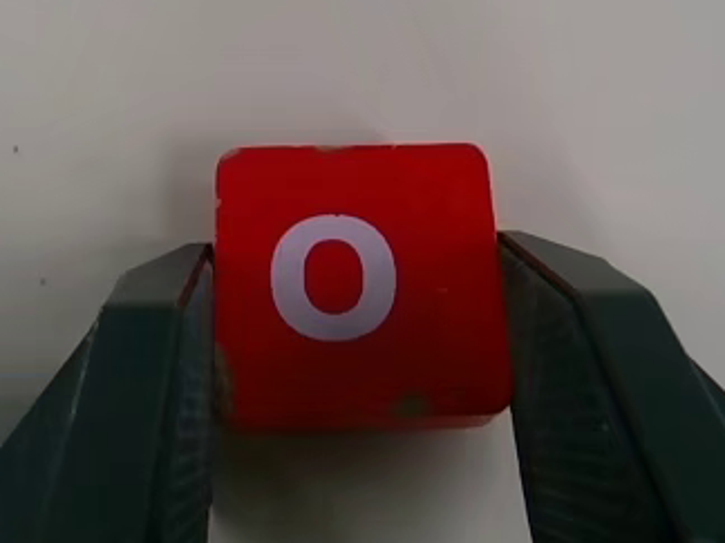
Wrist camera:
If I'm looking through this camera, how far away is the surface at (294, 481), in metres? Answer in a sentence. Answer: The camera is separated from the surface at (294, 481) by 0.107 m.
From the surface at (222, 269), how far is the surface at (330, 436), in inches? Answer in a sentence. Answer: The estimated distance from the surface at (330, 436) to the surface at (222, 269) is 1.1 in.
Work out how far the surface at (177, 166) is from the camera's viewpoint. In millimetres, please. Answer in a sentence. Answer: Measured from the camera, the surface at (177, 166) is 116 mm away.
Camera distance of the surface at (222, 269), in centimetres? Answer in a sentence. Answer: The z-distance from the camera to the surface at (222, 269) is 9.5 cm.
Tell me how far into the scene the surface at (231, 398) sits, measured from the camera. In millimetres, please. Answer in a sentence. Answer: Seen from the camera, the surface at (231, 398) lies at a depth of 93 mm.
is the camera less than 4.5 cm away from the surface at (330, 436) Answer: nope
